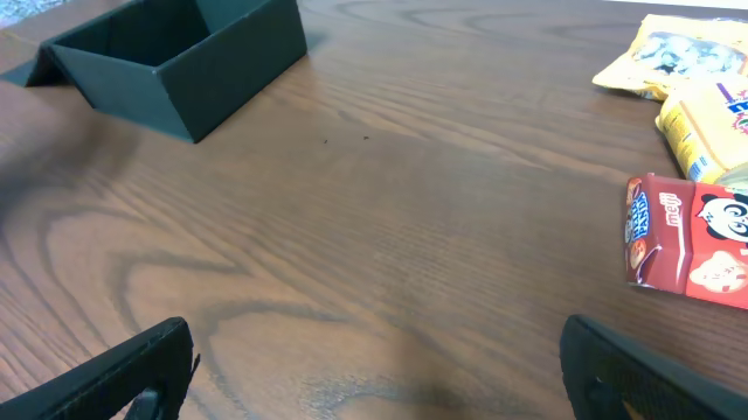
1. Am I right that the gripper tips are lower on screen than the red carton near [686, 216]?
yes
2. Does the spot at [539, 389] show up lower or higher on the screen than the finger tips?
lower
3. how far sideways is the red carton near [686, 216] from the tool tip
172 mm right
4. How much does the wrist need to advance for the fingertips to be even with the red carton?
115 mm
